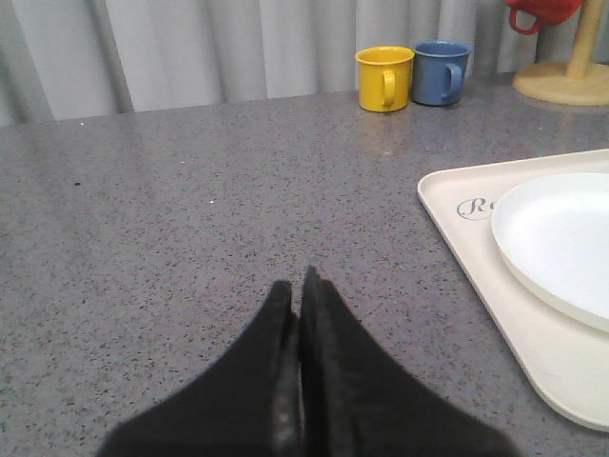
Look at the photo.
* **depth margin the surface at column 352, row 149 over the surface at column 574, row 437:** 302 mm
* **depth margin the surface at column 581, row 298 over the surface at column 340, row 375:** 244 mm
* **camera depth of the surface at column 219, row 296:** 352 mm
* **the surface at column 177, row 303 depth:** 349 mm
